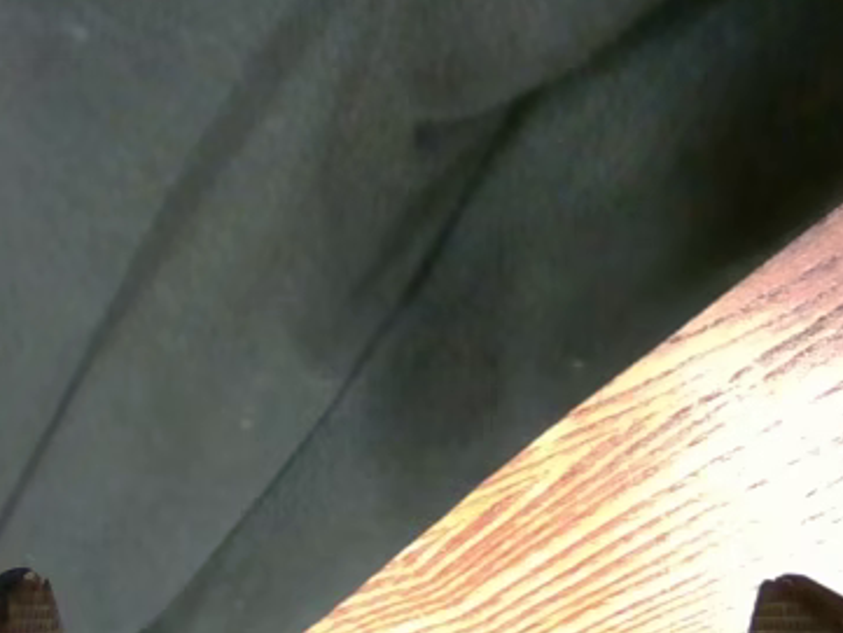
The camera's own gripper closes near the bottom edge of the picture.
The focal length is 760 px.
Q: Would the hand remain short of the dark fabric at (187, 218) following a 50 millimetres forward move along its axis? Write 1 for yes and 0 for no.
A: 1
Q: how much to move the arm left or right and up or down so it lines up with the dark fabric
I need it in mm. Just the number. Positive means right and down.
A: [-52, -21]
